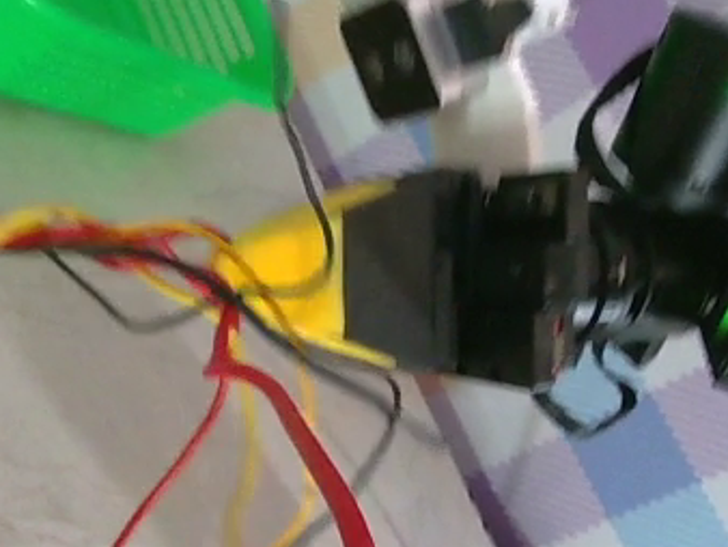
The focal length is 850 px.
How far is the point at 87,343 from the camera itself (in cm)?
44.7

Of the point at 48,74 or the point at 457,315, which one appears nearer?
the point at 457,315

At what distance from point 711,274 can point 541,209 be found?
0.353 ft

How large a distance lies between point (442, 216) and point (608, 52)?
1.891ft

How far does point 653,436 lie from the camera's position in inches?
29.07

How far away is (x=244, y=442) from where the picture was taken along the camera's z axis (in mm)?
511

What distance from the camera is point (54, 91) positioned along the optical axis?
0.49 metres

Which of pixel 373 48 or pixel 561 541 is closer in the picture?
pixel 373 48

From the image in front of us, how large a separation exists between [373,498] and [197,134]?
0.30m

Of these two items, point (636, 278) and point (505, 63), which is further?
point (636, 278)

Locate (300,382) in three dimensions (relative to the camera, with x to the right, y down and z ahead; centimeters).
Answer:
(-4.4, 7.7, 59.6)

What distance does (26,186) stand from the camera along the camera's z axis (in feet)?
1.54

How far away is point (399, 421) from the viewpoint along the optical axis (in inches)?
27.08

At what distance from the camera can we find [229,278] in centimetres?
23.8

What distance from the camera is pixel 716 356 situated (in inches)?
12.40

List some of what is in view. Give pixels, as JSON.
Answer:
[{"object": "red wire", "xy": [350, 545]}]

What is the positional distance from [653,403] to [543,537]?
16.4 centimetres

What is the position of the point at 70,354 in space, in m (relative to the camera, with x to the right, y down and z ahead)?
(-0.150, 0.041, 0.432)
